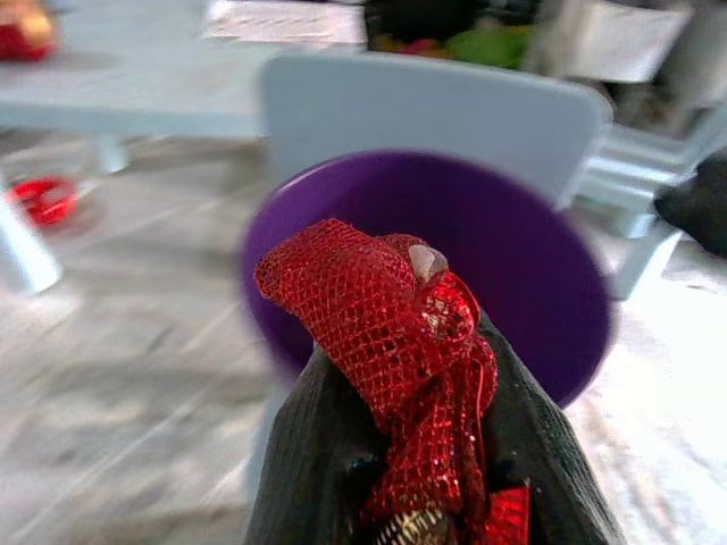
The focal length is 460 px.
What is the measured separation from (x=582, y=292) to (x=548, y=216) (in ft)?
0.250

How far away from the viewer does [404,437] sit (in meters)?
0.058

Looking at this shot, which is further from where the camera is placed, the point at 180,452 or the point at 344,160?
the point at 180,452

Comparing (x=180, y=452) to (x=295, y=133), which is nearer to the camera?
(x=295, y=133)

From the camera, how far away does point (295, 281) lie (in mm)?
70

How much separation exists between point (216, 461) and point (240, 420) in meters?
0.079

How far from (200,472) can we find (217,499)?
0.179 ft

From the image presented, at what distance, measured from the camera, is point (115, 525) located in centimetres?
75.9

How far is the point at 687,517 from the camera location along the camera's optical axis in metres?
0.824

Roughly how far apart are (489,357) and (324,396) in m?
0.023

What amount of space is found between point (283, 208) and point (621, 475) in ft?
2.746

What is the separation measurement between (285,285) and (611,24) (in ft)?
4.197

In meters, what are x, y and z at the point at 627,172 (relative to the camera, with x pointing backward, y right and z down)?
(-1.043, 0.586, -0.230)

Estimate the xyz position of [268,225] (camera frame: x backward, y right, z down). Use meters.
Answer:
(-0.371, -0.079, -0.039)

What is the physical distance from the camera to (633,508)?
82.4 cm

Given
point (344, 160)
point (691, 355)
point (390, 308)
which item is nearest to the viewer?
point (390, 308)

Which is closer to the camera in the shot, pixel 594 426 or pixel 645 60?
pixel 594 426

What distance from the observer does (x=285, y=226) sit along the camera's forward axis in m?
0.395

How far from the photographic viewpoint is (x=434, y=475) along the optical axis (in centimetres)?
5.5

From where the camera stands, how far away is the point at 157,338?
0.956 m

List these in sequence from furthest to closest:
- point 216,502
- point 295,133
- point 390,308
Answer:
point 216,502 > point 295,133 > point 390,308

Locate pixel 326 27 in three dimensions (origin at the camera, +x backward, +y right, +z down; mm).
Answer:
(-950, -85, -507)

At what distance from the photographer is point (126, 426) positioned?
0.844 meters
